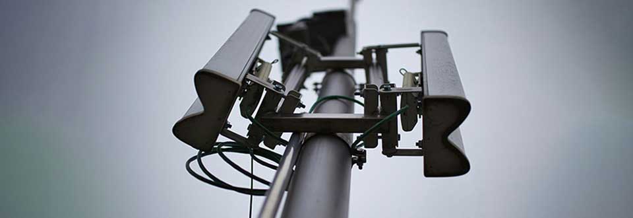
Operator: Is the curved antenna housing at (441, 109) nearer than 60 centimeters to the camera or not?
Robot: no
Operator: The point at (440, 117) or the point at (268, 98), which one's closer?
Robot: the point at (440, 117)
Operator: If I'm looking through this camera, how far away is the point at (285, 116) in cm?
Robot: roughly 116.5 centimeters
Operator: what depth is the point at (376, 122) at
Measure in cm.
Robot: roughly 114.6 centimeters
